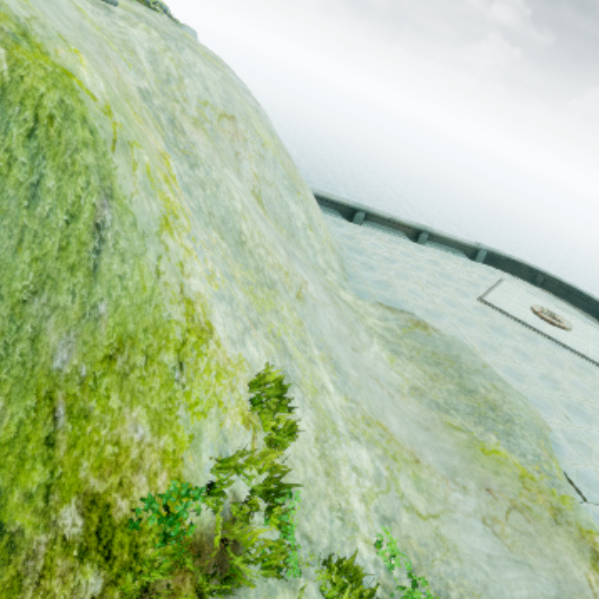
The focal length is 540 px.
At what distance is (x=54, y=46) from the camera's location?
477cm

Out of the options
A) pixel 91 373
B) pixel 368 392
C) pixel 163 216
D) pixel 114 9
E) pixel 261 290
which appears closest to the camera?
pixel 91 373

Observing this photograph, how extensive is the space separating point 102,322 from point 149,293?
20.4 inches

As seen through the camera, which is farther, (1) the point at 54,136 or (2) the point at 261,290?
(2) the point at 261,290

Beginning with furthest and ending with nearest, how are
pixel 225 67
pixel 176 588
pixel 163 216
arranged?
pixel 225 67 → pixel 163 216 → pixel 176 588

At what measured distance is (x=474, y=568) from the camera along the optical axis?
25.6 ft

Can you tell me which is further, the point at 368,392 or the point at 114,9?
the point at 114,9

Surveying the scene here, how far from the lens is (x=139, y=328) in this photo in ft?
16.7

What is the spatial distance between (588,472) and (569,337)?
10.6 m

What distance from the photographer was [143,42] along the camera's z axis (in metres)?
12.6

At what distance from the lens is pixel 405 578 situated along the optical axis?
23.4 ft

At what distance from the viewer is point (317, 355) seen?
30.8 ft

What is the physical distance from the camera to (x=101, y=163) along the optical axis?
4.77 metres

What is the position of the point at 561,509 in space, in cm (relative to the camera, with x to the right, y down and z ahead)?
(485, 382, 985)

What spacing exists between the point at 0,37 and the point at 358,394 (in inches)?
295

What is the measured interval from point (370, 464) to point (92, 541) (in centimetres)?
451

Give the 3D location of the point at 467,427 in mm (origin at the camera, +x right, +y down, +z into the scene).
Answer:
(3564, 2624, 11222)

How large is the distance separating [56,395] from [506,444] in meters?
9.35

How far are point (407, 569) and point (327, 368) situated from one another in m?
3.28

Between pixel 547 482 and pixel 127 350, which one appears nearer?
pixel 127 350

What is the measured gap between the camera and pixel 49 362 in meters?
4.50

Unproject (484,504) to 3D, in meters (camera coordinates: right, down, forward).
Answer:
(3.15, 3.39, 9.14)

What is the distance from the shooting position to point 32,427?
14.5ft
